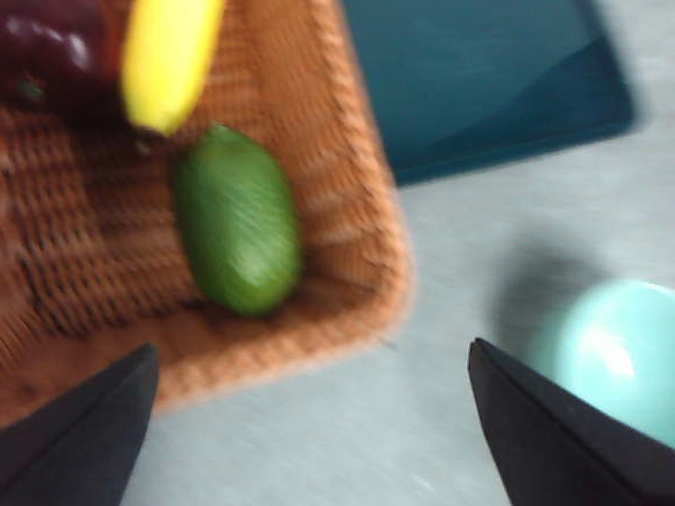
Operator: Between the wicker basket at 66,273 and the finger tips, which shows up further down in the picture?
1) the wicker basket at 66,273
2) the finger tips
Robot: 2)
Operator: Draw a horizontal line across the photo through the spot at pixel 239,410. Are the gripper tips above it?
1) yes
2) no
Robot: 1)
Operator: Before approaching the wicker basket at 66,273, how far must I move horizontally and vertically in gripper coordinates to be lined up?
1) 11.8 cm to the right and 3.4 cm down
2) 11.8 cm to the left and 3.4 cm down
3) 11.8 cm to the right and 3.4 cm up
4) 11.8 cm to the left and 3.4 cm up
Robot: 2)
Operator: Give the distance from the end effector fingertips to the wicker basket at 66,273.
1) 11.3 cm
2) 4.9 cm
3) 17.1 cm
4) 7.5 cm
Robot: 3)
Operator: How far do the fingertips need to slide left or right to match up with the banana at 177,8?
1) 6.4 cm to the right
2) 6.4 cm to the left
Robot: 2)
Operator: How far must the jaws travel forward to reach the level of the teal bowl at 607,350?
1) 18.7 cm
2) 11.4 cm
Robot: 1)
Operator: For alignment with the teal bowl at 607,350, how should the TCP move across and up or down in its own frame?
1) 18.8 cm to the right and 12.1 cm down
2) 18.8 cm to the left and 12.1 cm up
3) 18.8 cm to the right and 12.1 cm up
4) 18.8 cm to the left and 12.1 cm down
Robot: 1)
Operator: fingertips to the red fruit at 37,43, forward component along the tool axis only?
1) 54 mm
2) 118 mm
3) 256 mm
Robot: 2)
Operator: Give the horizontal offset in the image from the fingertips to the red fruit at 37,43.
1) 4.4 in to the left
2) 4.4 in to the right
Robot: 1)
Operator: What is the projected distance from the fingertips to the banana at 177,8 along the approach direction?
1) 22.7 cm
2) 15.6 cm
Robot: 2)
